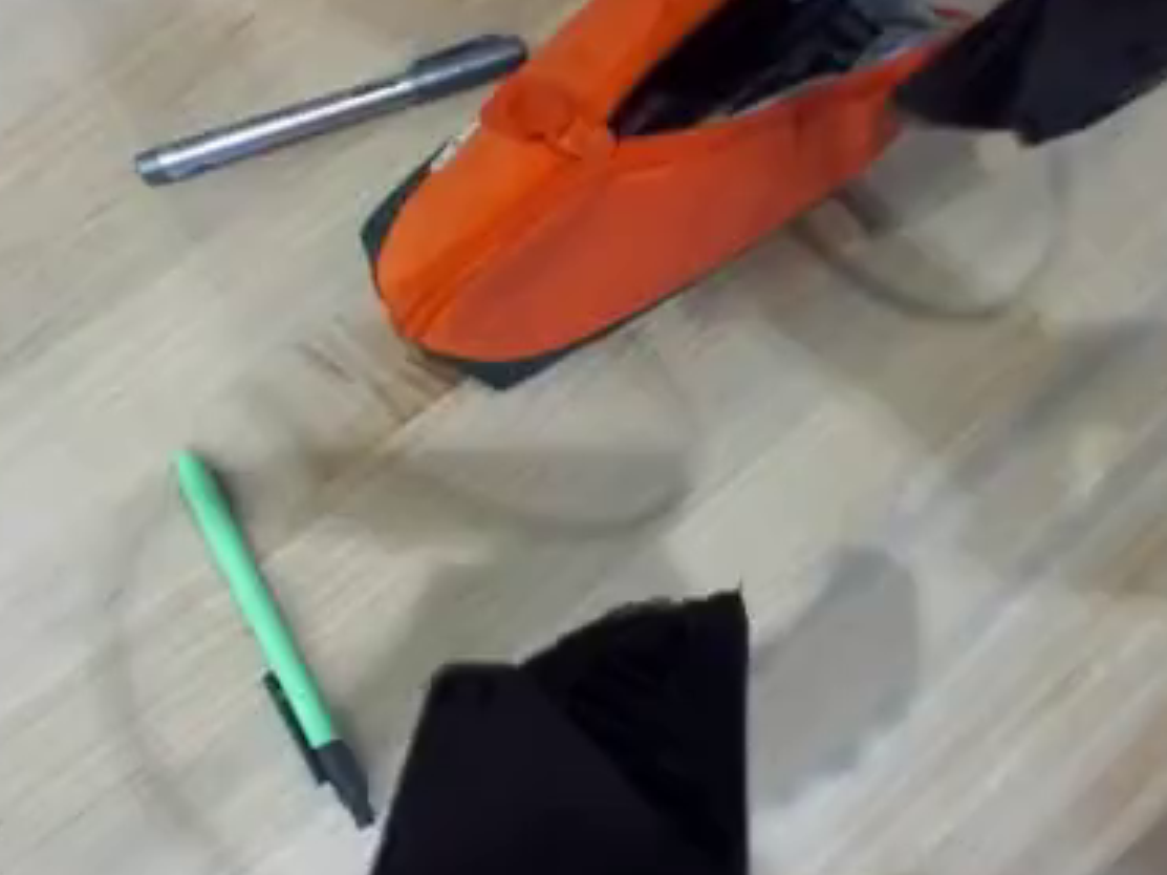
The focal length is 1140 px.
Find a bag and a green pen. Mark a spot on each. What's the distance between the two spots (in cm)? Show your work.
Bag: pixel (618, 193), depth ≈ 36.5 cm
Green pen: pixel (265, 627), depth ≈ 40.0 cm
Gap across the image ≈ 19.0 cm
Depth gap = 40.0 − 36.5 = 3.5 cm
Total distance = √(gap across the image² + depth gap²) = √(19.0² + 3.5²) = 19.3 cm
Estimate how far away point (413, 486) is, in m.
0.422
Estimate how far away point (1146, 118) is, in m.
0.506
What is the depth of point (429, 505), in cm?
42.3
